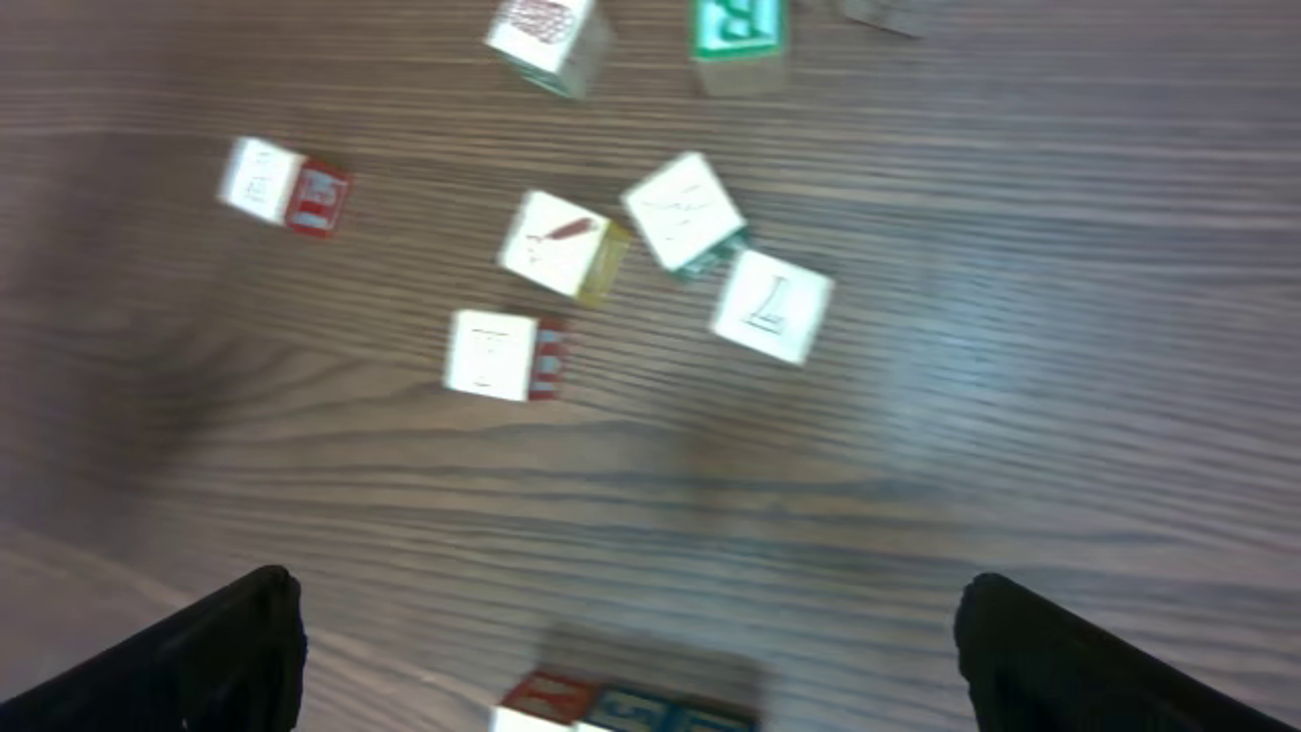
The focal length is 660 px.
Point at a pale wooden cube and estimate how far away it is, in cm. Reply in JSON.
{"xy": [688, 220], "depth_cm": 21.8}
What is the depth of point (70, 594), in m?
0.328
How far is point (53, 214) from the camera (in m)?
0.342
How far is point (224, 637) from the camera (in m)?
0.076
